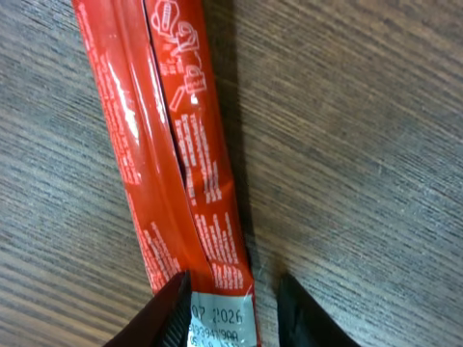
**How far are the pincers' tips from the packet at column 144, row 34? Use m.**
0.073 meters

